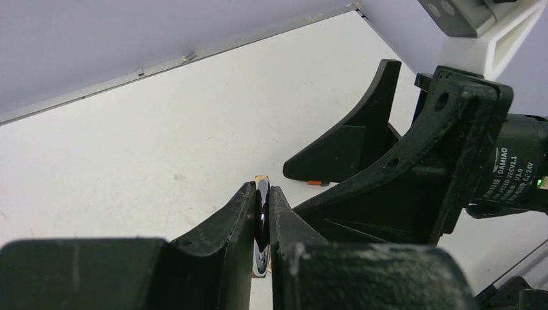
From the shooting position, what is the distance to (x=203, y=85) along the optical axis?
633 mm

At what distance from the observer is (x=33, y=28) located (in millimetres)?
479

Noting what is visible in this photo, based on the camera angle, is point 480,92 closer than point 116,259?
No

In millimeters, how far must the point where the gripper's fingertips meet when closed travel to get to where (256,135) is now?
443

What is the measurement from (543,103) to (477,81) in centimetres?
61.3

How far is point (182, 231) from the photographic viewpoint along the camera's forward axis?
49.2 cm

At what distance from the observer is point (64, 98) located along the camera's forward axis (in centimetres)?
59.6

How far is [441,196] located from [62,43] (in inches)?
26.02

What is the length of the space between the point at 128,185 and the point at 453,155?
0.534 meters

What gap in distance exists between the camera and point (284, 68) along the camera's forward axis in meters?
0.674

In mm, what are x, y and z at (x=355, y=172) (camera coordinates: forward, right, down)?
(228, 68, 12)

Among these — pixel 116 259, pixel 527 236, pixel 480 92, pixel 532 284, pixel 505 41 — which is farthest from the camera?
pixel 527 236

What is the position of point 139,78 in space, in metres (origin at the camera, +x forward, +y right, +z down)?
(0.636, -0.303, -0.183)

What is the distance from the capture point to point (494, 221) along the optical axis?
0.548 metres

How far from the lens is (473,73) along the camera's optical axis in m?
0.137

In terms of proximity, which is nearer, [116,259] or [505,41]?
[116,259]

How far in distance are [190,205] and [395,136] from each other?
0.404 m

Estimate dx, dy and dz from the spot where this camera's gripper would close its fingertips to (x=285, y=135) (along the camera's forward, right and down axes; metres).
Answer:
(0.444, 0.034, -0.064)

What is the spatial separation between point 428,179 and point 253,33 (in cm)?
69.8

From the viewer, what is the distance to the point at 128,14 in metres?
0.536

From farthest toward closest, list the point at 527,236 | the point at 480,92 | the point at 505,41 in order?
the point at 527,236
the point at 505,41
the point at 480,92

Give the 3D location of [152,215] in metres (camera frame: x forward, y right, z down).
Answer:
(0.500, -0.215, 0.102)

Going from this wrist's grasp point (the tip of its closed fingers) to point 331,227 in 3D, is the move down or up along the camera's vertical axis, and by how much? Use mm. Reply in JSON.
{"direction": "down", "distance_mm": 19}

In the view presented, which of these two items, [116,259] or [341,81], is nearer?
[116,259]

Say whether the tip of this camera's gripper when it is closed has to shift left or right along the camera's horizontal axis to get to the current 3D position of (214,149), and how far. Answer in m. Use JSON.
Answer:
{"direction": "left", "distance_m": 0.112}

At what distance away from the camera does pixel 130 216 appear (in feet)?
1.626

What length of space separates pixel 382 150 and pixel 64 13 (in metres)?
0.576
